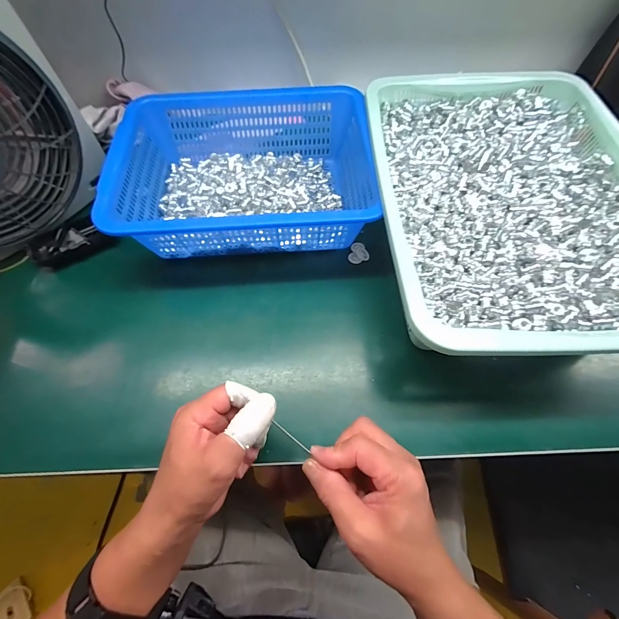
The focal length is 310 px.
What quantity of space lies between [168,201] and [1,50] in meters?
0.21

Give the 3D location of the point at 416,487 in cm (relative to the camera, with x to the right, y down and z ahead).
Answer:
(7.7, 12.9, 22.4)

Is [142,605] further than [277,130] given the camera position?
No

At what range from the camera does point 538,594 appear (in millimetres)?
564

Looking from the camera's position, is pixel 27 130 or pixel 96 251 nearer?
pixel 27 130

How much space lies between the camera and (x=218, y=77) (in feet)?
1.98

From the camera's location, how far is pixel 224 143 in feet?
1.70

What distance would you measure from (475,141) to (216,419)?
1.656ft

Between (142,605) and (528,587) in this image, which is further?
(528,587)

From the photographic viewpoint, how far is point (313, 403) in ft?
1.17

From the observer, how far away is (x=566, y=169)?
41.3 centimetres

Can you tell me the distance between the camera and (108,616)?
0.22 meters

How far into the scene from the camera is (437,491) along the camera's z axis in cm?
50.7

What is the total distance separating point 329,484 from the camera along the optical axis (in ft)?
0.82

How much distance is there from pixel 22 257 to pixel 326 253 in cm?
46.5

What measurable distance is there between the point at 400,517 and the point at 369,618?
287mm

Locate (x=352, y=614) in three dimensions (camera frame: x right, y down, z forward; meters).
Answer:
(0.054, 0.386, 0.390)

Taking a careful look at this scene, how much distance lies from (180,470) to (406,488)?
0.17 meters

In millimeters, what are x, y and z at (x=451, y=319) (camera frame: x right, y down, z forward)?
(140, 10, 303)

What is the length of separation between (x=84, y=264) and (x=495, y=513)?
0.90m

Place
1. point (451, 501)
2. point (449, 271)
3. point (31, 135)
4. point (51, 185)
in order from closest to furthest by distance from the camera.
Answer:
point (449, 271) < point (31, 135) < point (51, 185) < point (451, 501)

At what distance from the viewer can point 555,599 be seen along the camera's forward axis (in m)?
0.56

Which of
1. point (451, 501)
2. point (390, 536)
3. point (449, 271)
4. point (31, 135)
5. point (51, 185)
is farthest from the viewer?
point (451, 501)
